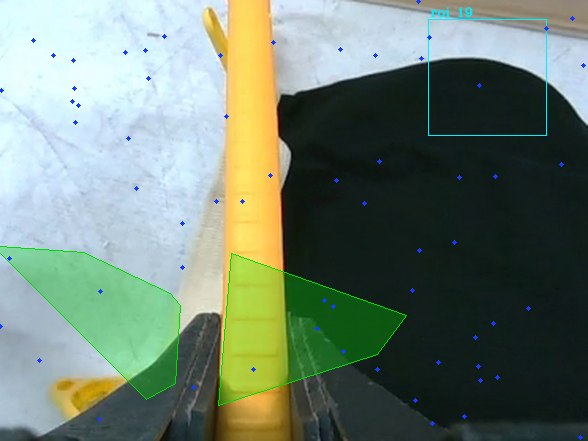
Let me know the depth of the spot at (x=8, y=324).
Approximately 13.1 inches.
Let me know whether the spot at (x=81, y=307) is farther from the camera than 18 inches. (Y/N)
N.
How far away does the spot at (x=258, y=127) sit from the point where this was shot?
Approximately 5.0 inches.
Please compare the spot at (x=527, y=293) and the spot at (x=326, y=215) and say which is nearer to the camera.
The spot at (x=527, y=293).
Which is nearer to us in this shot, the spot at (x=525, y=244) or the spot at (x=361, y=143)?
The spot at (x=525, y=244).
